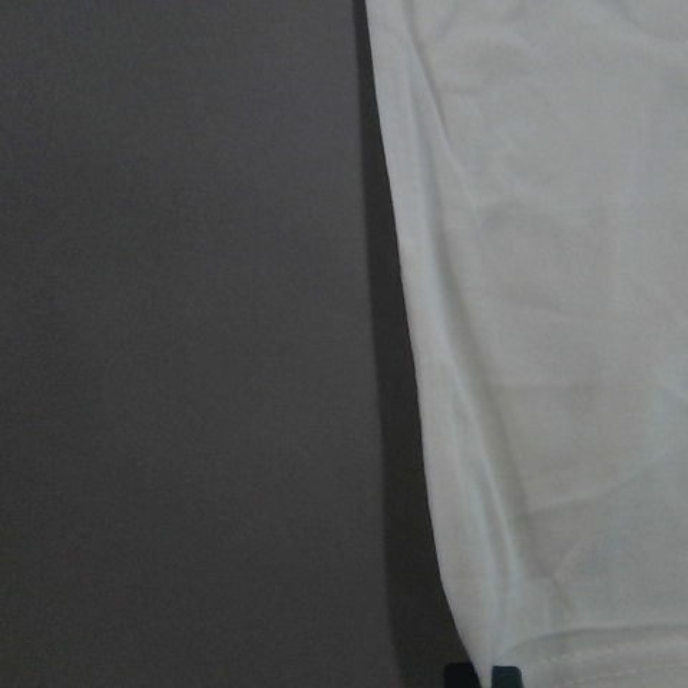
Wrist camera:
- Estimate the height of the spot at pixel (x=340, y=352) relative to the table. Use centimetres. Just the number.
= 0.0
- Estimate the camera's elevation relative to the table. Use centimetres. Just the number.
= 17.6
